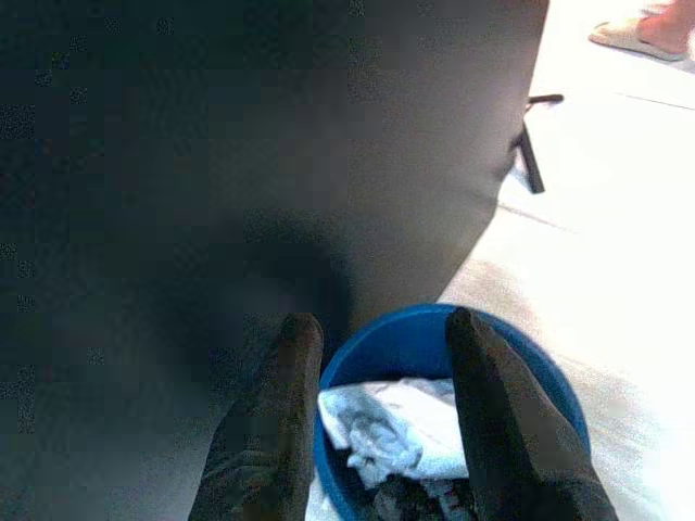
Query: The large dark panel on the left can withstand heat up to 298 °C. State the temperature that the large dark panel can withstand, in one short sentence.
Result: The large dark panel can withstand up to 298 °C.
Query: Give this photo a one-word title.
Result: Disposal
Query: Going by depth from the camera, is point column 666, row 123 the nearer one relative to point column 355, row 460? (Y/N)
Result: N
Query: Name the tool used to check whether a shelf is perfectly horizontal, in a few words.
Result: A spirit level
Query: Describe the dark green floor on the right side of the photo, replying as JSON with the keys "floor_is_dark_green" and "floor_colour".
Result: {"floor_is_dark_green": false, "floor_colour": "very pale, almost white"}
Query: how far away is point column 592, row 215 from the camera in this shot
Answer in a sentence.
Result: That's 34 inches.
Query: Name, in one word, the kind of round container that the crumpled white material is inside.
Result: Bin
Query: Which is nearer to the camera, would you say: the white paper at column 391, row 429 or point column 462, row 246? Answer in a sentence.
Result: The closer one is the white paper at column 391, row 429.
